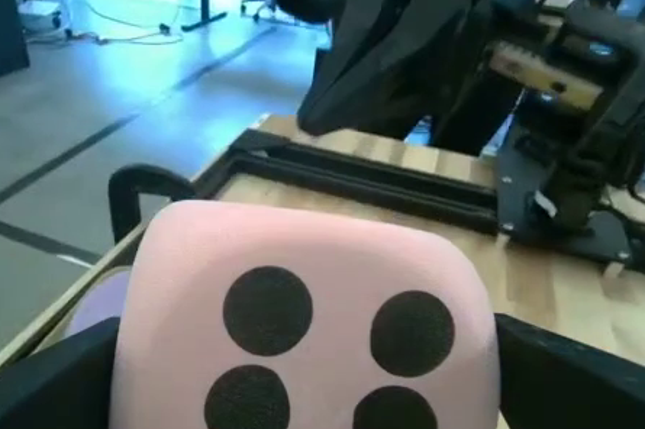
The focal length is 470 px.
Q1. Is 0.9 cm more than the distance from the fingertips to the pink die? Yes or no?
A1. No.

